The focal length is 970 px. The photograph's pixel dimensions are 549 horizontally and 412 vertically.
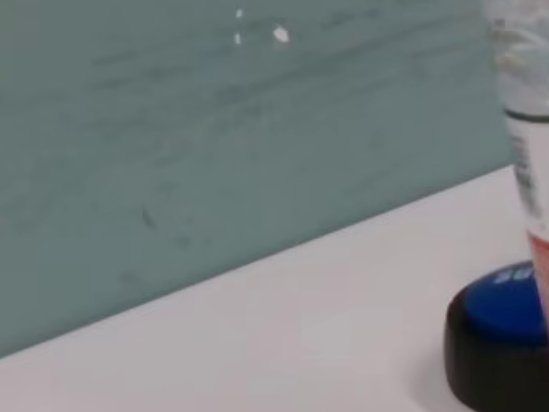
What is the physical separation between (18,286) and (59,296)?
2.4cm

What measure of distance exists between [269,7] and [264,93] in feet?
0.16

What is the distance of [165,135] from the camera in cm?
54.6

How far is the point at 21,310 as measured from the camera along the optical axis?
1.747ft

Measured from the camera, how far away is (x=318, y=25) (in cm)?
56.9

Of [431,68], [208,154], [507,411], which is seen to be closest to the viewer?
[507,411]

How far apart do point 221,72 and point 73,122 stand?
8.9 centimetres

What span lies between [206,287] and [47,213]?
10.1cm

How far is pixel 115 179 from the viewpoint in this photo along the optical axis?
1.770ft

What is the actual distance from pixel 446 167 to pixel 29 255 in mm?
264

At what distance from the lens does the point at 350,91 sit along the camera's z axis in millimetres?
585

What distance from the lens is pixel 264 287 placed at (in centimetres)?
53.7

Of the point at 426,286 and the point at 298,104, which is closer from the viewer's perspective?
the point at 426,286

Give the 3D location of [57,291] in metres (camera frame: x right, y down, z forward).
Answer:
(-0.122, 0.048, 0.539)

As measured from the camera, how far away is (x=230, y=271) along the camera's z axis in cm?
57.3

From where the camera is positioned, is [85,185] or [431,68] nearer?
[85,185]

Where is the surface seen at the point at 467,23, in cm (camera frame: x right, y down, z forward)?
(11.6, -11.0, 60.7)

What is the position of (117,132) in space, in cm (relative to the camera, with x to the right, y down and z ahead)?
(-8.7, -4.1, 53.5)

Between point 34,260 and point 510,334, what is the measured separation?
28.2cm

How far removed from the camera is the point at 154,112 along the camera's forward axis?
21.29 inches

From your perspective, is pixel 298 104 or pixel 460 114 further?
pixel 460 114

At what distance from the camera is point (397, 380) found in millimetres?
406

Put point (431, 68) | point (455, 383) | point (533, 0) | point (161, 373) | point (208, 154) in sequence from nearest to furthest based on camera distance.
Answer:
point (533, 0), point (455, 383), point (161, 373), point (208, 154), point (431, 68)
